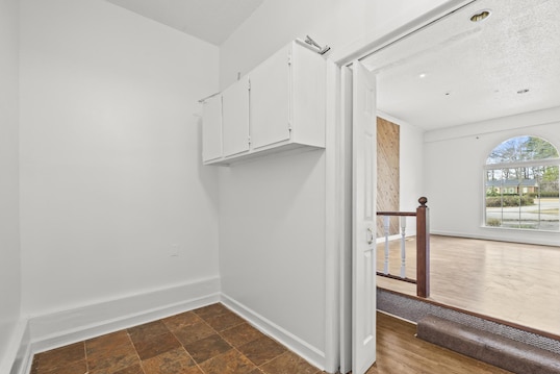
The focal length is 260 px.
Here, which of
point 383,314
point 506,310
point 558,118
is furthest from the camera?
point 558,118

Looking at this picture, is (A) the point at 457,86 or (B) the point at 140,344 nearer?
(B) the point at 140,344

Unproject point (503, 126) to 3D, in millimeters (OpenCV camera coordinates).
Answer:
(5443, -1456, 6565)

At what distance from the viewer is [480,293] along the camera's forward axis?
9.27 ft

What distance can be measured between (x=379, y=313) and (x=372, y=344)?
1087mm

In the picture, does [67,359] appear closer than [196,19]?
Yes

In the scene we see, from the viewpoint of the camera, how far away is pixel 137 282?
2569 mm

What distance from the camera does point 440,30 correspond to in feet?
9.56

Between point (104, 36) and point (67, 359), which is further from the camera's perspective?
point (104, 36)

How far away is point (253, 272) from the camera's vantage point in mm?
2558

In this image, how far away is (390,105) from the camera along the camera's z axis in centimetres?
582

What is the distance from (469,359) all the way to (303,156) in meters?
2.02

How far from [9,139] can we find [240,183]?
1.80m

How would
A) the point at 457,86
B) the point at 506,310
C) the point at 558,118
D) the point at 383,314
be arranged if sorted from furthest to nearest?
the point at 558,118 → the point at 457,86 → the point at 383,314 → the point at 506,310

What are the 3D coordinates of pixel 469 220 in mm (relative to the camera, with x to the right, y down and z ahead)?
(5065, 906, 7062)

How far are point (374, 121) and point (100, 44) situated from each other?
8.49ft

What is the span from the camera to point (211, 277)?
3.05 metres

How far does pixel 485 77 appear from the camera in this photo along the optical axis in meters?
4.36

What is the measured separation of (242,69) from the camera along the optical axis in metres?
2.83

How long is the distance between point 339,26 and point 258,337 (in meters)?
2.54

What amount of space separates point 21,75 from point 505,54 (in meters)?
5.39

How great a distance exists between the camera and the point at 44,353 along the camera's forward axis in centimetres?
201

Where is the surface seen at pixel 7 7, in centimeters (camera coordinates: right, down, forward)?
(-192, -126, 187)
